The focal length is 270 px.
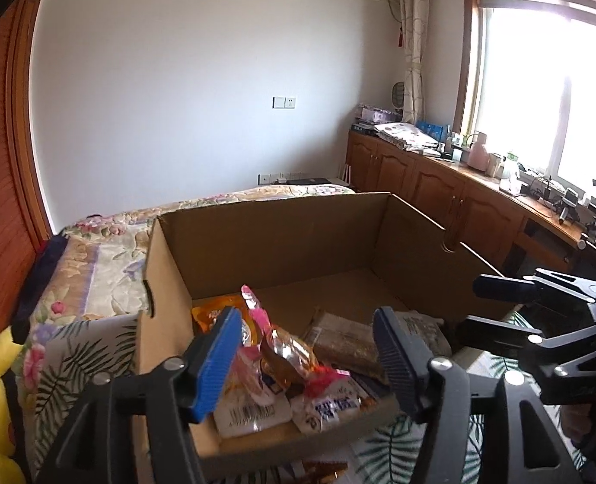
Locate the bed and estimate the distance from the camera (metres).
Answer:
(108, 237), 0.837 metres

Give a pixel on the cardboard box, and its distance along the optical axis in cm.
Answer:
(267,232), 30.9 cm

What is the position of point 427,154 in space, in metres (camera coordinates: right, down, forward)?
(0.793, -0.541, 1.440)

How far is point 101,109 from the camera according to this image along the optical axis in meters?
1.235

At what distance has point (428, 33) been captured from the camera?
1375 mm

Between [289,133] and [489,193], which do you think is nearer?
[489,193]

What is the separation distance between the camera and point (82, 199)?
1.473 m

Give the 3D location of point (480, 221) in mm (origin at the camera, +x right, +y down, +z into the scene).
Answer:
(939, -110, 1134)

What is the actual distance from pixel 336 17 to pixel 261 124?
1062 millimetres

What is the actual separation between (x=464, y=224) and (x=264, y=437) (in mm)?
1430

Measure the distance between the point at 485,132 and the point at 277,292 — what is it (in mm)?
1902

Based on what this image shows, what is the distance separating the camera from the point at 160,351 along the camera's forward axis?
0.492 feet

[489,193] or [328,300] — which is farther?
[489,193]

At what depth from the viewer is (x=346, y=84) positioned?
1827 mm

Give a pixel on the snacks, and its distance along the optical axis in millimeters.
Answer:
[285, 358], 196 millimeters

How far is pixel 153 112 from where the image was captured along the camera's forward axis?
1.427 m

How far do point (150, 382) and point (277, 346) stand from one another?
5.58 inches

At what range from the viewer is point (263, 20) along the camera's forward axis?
1.341 metres

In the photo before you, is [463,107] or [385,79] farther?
[385,79]

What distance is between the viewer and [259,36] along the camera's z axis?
141.0cm
